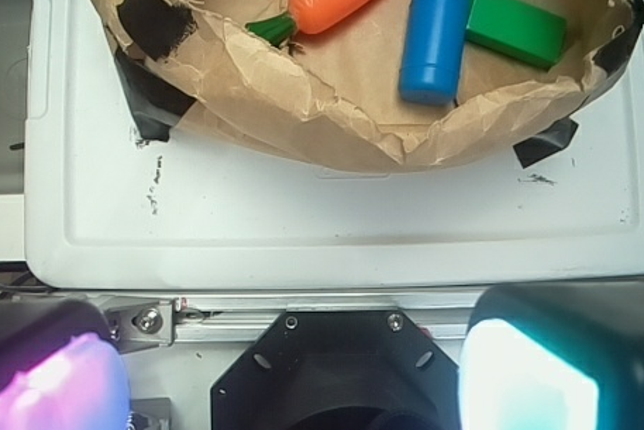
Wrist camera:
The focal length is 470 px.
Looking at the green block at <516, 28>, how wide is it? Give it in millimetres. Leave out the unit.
33

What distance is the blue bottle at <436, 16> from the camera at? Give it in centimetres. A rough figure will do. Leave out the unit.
26

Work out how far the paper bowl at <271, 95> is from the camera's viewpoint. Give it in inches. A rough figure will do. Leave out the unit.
7

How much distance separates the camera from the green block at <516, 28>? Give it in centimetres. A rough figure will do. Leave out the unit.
27

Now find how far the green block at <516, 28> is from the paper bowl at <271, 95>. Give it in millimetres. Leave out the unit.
184

